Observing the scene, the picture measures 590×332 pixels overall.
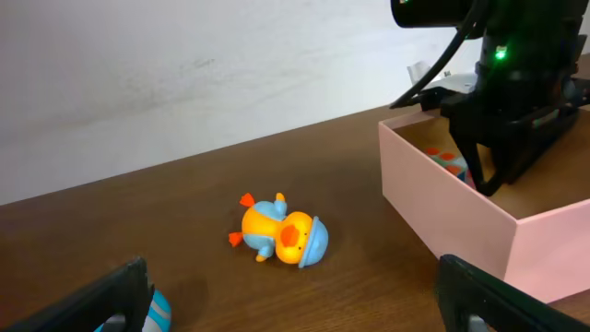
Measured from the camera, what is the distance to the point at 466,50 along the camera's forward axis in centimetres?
61.9

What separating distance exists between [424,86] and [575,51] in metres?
0.103

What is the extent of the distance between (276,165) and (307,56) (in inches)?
8.74

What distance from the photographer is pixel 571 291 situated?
0.232m

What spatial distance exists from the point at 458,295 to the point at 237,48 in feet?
1.777

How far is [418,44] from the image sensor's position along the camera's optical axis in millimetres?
597

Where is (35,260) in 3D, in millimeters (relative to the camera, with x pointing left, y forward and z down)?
(362, 412, 130)

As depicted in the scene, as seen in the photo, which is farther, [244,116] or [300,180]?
[244,116]

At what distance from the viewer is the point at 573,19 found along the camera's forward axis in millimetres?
190

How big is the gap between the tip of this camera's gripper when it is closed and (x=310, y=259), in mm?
205

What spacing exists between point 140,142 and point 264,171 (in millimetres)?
269

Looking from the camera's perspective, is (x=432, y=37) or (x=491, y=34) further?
(x=432, y=37)

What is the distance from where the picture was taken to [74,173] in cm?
58.7

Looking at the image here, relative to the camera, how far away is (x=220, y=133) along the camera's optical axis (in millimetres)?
605

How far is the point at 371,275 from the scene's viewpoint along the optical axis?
288 mm

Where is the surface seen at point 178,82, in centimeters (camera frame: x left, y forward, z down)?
(21.6, 54.6, -15.5)

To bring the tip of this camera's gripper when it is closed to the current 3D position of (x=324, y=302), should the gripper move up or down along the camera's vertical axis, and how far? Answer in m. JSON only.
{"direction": "down", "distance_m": 0.090}

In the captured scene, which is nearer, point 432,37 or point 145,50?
point 145,50

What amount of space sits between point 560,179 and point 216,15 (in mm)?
536

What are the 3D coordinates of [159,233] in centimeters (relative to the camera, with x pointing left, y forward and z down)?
(18.9, 41.0, 9.2)

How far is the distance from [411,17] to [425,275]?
0.759ft

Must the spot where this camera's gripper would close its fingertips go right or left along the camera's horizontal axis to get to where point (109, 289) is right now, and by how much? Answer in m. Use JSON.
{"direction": "left", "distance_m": 0.046}

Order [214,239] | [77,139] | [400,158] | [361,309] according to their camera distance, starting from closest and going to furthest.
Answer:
1. [361,309]
2. [400,158]
3. [214,239]
4. [77,139]

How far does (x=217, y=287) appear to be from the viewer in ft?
1.019

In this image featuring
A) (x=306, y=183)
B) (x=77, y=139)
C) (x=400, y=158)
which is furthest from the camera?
(x=77, y=139)

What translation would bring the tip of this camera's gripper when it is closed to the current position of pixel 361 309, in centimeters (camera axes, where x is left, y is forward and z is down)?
(-5.8, 16.5, 9.1)

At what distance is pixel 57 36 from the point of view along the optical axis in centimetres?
48.0
